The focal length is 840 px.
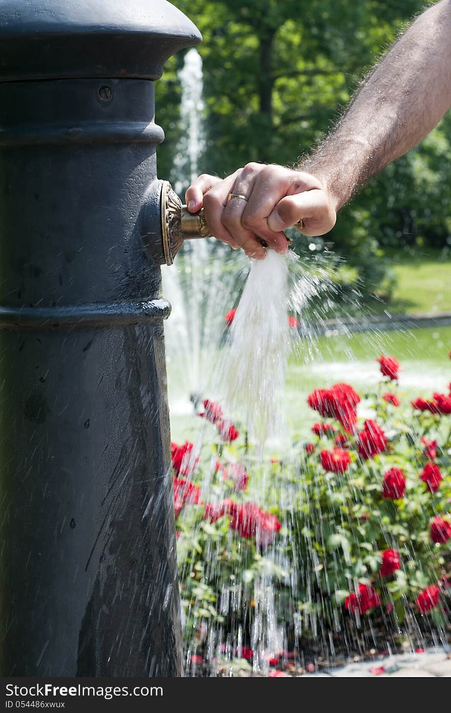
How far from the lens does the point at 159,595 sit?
1425 mm

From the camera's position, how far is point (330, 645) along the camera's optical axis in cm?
270

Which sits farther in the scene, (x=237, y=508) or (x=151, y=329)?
(x=237, y=508)

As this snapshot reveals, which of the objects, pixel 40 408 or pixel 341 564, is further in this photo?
pixel 341 564

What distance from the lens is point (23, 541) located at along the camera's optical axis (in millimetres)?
1375

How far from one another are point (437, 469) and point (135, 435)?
5.57 feet

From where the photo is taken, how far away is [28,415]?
136cm

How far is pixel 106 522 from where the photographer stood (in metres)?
1.36

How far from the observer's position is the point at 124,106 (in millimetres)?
1338

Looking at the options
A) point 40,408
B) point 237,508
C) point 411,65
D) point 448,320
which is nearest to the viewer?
point 40,408

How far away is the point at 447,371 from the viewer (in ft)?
24.0

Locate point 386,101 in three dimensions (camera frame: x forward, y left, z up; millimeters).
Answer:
(1731, -329, 523)

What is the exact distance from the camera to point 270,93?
12.5 meters

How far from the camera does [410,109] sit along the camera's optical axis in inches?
69.6

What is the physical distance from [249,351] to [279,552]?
136 cm

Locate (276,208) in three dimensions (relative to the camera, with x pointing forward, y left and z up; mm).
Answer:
(1301, -79, 228)

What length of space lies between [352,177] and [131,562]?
0.78 metres

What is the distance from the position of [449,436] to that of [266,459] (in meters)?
0.71

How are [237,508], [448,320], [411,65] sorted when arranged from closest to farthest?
[411,65]
[237,508]
[448,320]

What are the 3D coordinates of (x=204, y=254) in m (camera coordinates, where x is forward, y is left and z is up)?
(10.27, 0.26, 1.24)

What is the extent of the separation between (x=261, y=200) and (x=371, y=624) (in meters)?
1.91

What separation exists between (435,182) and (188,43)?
39.2 feet

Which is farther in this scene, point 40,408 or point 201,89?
point 201,89
